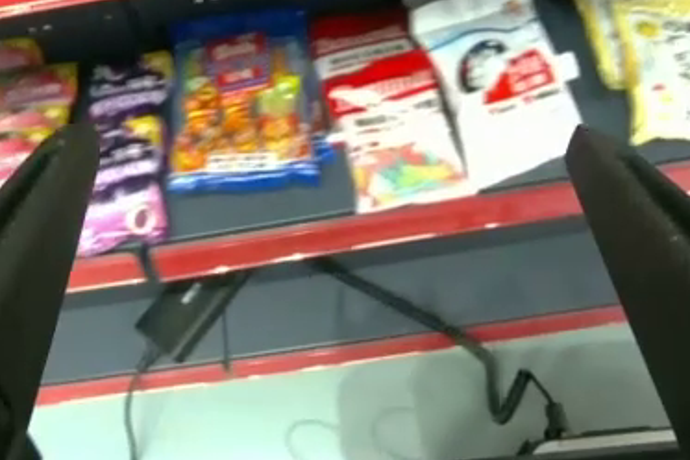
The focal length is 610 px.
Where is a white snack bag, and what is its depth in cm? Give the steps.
Location: (480, 32)
Edges: (448, 99), (555, 57)
Span in the image = sqrt((555 - 448)**2 + (99 - 57)**2) = 115 px
Physical span ~ 12.4 cm
Distance from the camera = focal length * physical span / span in the image = 610 * 12.4 / 115 = 65.8 cm
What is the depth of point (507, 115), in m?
0.64
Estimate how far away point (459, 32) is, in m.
0.67
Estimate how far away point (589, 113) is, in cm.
66.4
